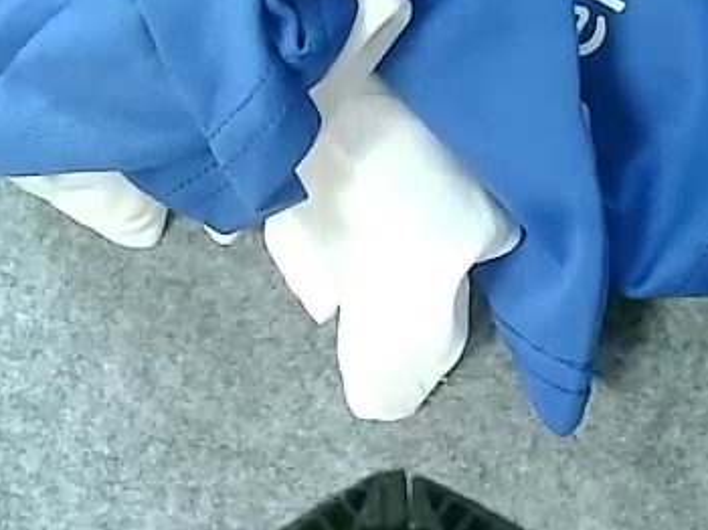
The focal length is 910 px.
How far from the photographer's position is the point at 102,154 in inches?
8.88

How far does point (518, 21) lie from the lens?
0.662 ft

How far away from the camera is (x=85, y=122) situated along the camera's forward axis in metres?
0.22

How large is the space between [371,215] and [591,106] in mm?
60

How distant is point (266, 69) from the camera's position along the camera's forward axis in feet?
0.62

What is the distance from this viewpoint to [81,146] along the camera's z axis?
22.5 centimetres

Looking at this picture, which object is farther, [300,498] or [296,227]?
[300,498]

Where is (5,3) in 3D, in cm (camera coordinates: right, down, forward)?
(-7.7, -5.8, 22.2)

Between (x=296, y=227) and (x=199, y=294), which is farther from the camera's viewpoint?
(x=199, y=294)

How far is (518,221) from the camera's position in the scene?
0.22 metres

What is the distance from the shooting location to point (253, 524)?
0.28 meters

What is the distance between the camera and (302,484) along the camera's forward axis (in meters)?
0.28

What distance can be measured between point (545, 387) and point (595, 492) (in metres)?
0.04

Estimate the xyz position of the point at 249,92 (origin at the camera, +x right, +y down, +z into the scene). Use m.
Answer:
(-0.021, -0.035, 0.191)

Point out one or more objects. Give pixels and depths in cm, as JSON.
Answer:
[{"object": "blue shirt", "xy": [666, 118], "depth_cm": 21.1}, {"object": "white shirt", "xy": [393, 257], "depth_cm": 22.4}, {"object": "outer shirt", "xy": [706, 96], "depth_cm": 20.3}]

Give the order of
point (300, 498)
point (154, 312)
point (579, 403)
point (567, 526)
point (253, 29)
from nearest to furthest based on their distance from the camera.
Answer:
point (253, 29), point (579, 403), point (567, 526), point (300, 498), point (154, 312)

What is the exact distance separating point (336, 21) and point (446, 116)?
34 mm

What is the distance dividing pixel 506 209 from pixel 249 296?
4.03 inches
